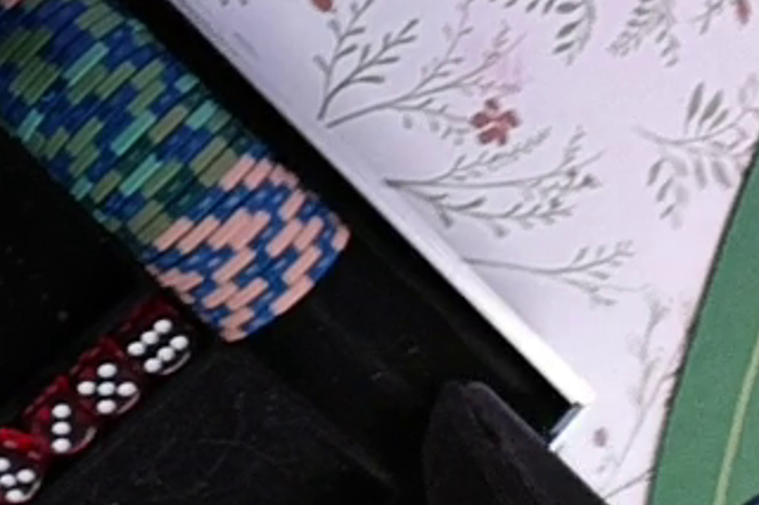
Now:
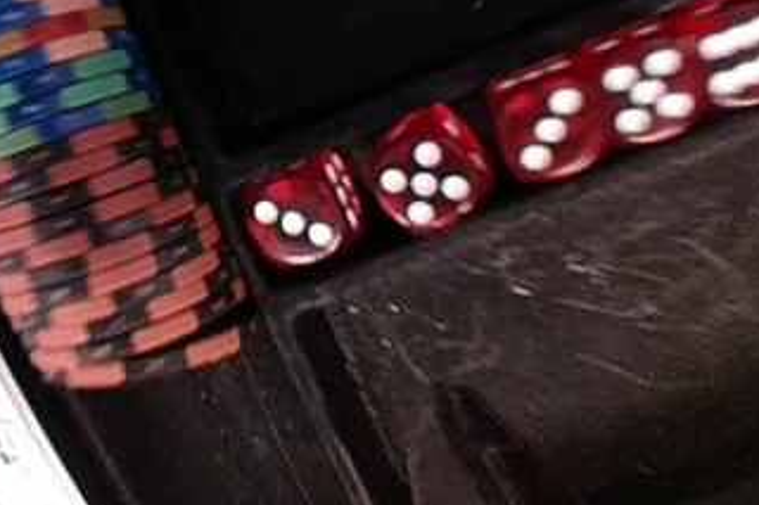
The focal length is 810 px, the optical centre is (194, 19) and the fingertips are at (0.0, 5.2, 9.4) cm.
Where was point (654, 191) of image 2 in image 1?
[163, 422]
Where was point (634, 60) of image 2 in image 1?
[91, 374]
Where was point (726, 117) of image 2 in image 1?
[166, 380]
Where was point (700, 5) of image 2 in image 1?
[120, 328]
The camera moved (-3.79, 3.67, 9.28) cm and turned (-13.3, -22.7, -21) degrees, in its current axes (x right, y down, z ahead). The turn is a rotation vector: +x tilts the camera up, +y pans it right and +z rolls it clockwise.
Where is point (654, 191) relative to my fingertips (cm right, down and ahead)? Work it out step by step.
Match in image 1: (163, 422)
Lens distortion: too large to triangulate
Depth ~ 12.3 cm
Right of the camera ~ 8.0 cm
Down from the camera ~ 3.0 cm
Offset = (right, down, depth) - fingertips = (8.0, 3.0, 12.3) - (0.0, 5.2, 9.4) = (8.0, -2.2, 2.9) cm
Between the fingers? no
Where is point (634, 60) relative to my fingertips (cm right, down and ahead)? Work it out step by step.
Match in image 1: (91, 374)
Lens distortion: too large to triangulate
Depth ~ 11.4 cm
Right of the camera ~ 6.9 cm
Down from the camera ~ 0.6 cm
Offset = (right, down, depth) - fingertips = (6.9, 0.6, 11.4) - (0.0, 5.2, 9.4) = (6.9, -4.6, 2.0) cm
Between the fingers? no
